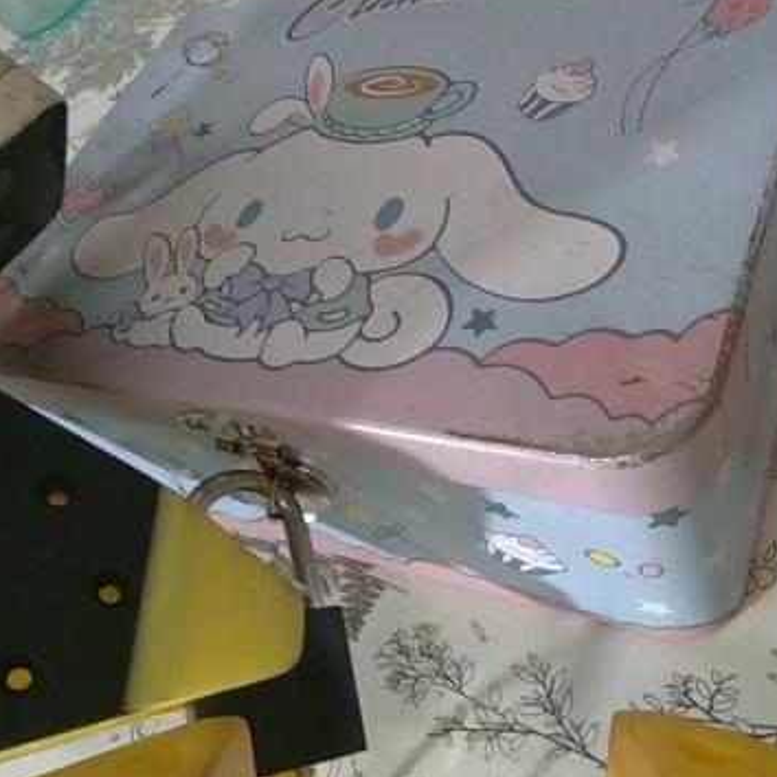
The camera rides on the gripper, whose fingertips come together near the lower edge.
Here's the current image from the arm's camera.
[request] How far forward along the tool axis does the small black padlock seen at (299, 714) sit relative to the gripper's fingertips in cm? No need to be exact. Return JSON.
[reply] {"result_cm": 5}
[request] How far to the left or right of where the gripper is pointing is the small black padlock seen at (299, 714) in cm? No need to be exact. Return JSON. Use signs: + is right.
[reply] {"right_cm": -2}
